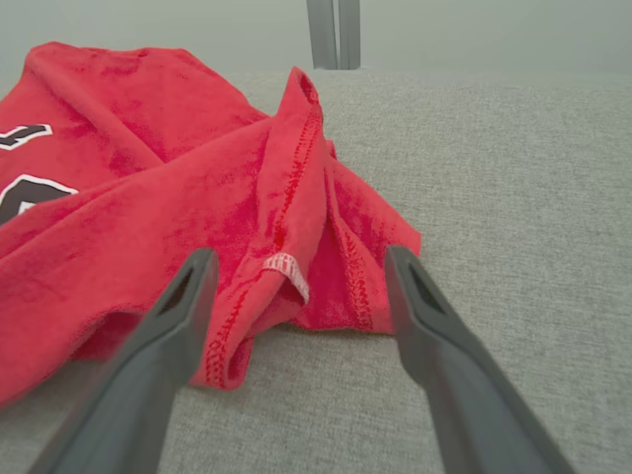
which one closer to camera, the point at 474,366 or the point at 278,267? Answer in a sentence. The nearer one is the point at 474,366.
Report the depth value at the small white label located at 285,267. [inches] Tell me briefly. Depth: 5.4 in.
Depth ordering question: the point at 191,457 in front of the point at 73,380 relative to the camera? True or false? true
